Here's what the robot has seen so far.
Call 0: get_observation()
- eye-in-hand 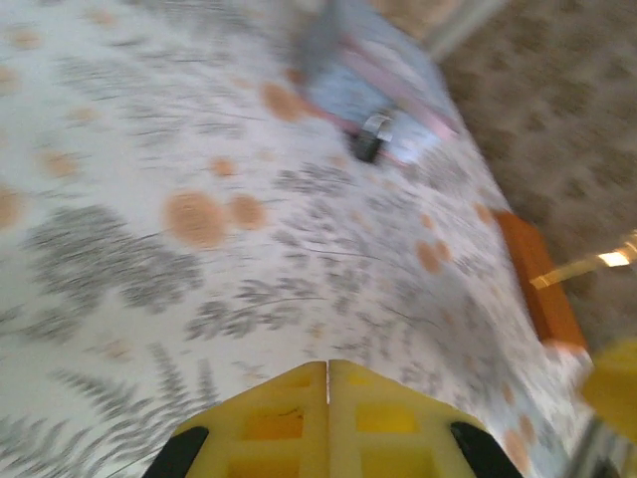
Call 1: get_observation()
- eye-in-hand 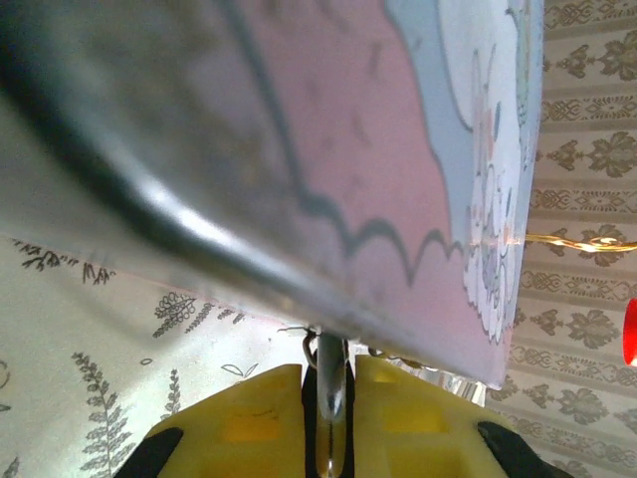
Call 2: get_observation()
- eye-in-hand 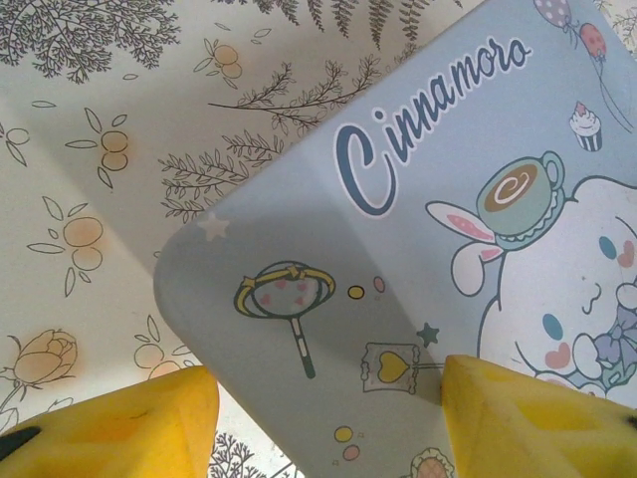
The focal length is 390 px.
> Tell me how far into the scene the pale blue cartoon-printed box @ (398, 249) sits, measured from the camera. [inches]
3.8 inches.
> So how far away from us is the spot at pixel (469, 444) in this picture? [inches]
3.1 inches.
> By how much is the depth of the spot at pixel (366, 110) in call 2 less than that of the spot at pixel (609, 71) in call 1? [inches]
18.6 inches.
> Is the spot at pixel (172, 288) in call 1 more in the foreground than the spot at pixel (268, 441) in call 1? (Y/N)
N.
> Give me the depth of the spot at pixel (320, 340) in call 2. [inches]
3.5 inches.
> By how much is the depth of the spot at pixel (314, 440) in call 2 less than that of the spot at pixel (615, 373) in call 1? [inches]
21.0 inches.
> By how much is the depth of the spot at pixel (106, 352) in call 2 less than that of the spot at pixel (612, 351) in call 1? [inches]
19.0 inches.
